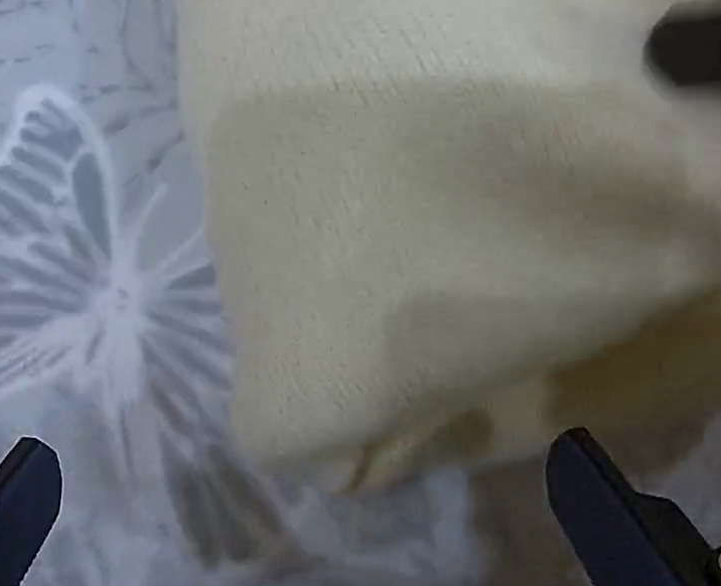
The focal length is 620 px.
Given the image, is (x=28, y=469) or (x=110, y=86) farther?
(x=110, y=86)

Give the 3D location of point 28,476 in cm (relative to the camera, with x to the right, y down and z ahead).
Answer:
(-5.6, 3.2, 9.2)

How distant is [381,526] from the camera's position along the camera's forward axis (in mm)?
159

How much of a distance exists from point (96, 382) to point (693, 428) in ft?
0.596

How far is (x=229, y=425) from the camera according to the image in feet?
0.528

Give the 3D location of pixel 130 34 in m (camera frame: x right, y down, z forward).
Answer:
(-0.084, -0.095, 0.203)

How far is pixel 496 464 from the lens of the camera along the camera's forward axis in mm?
166

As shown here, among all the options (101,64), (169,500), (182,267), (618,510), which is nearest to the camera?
(618,510)

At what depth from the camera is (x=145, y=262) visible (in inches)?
6.84

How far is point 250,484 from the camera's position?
0.157 metres

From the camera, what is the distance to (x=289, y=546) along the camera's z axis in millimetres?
154

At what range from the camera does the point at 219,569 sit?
0.151 m

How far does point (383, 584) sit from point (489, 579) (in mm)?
31

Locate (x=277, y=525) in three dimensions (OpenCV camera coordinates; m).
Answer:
(-0.021, 0.061, 0.155)

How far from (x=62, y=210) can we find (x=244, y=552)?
116mm

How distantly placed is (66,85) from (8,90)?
0.078 feet

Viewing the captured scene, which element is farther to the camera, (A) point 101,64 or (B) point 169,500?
(A) point 101,64

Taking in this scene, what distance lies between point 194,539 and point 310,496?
0.108ft

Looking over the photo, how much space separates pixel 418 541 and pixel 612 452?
0.209 feet

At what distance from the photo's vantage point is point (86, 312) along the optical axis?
166 mm

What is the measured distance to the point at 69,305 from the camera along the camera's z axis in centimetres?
16.6

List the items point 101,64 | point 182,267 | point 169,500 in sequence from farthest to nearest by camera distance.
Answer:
point 101,64
point 182,267
point 169,500
